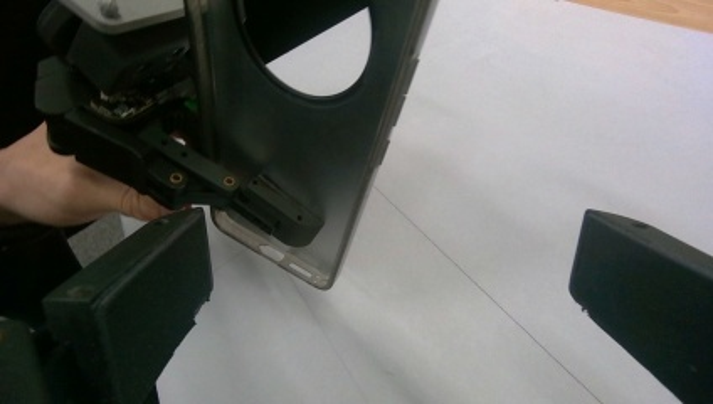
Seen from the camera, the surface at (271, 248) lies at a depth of 20.3 cm.
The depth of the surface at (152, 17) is 12.9 cm.
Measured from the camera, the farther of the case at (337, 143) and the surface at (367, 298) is the surface at (367, 298).
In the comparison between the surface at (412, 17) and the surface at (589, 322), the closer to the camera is the surface at (412, 17).
